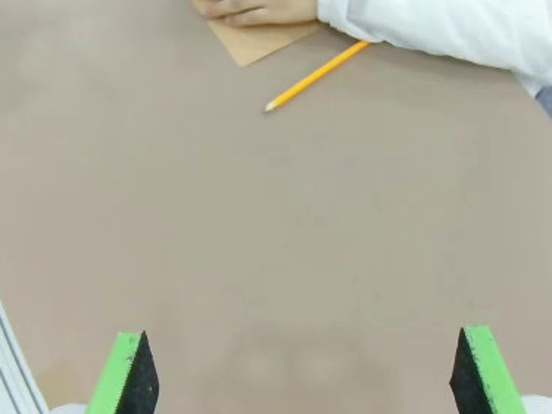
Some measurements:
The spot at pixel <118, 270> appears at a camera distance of 488 millimetres.
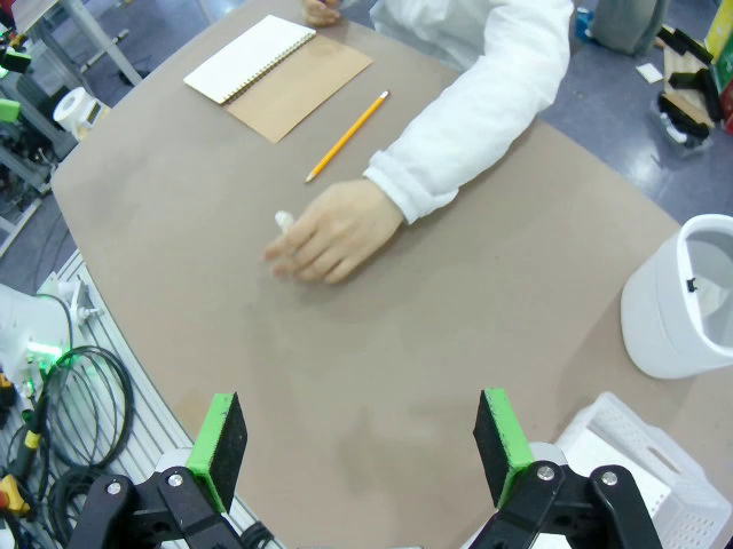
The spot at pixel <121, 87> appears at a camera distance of 2107 millimetres.
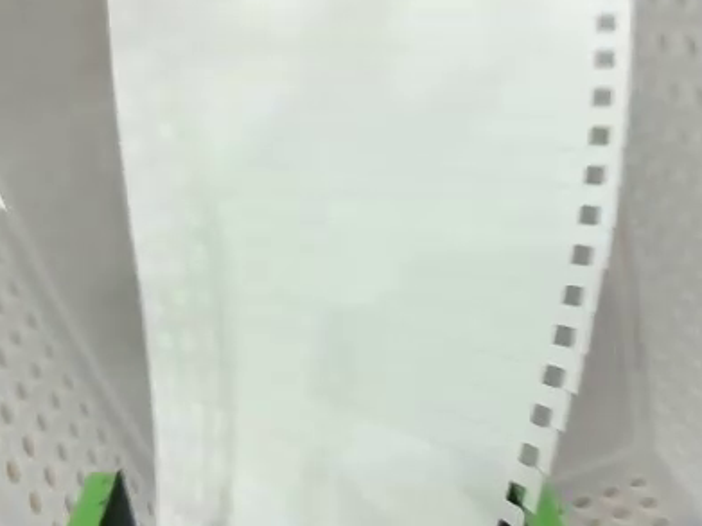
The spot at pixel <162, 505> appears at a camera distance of 225 millimetres.
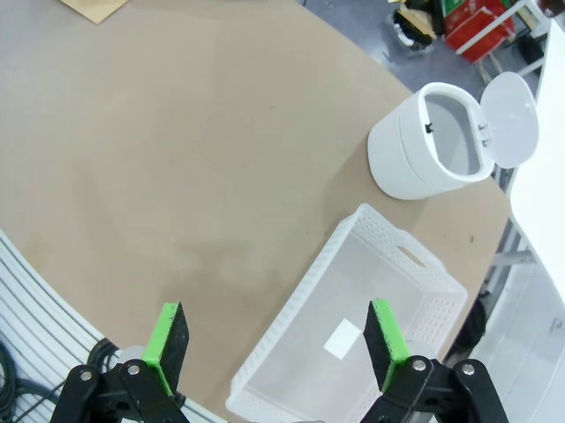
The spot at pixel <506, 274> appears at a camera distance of 1520 millimetres.
